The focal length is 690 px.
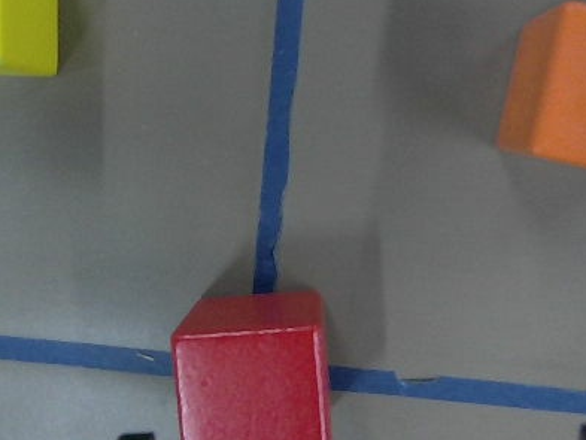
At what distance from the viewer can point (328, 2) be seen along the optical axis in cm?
25.4

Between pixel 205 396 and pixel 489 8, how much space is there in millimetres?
172

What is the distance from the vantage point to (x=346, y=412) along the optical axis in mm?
277

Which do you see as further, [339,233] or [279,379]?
[339,233]

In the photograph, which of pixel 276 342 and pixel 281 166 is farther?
pixel 281 166

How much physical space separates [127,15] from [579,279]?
0.656 feet

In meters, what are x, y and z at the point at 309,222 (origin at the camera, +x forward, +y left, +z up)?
(0.267, -0.006, -0.001)

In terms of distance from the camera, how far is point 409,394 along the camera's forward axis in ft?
0.902

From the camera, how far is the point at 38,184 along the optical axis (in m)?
0.270

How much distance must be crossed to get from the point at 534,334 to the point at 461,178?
0.068 metres

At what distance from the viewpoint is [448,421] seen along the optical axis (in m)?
0.275

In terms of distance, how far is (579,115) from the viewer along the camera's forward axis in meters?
0.210

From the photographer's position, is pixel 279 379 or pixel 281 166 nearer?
pixel 279 379

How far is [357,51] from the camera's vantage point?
0.842 feet

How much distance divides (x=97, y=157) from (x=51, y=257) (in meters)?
0.044

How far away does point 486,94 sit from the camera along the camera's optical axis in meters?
0.256

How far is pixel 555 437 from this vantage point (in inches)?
10.79

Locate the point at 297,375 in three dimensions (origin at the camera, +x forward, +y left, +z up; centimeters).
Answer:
(22.5, -0.2, -5.0)

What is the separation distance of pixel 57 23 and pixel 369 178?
0.130 meters

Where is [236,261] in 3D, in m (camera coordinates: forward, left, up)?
(0.271, 0.022, -0.016)

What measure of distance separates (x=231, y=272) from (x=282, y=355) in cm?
5.6
